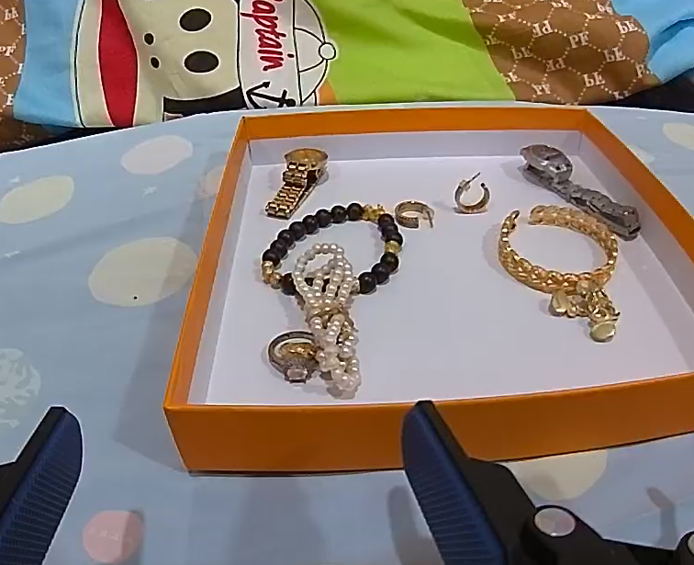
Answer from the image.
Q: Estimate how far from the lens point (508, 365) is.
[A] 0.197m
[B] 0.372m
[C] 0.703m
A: [A]
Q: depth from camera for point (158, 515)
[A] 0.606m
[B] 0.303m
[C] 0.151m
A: [C]
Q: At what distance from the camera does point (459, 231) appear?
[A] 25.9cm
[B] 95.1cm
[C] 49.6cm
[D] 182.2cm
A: [A]
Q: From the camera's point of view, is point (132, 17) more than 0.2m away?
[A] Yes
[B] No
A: [A]
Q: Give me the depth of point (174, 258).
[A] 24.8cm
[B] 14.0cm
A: [A]
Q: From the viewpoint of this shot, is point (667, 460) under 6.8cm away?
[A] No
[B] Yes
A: [A]
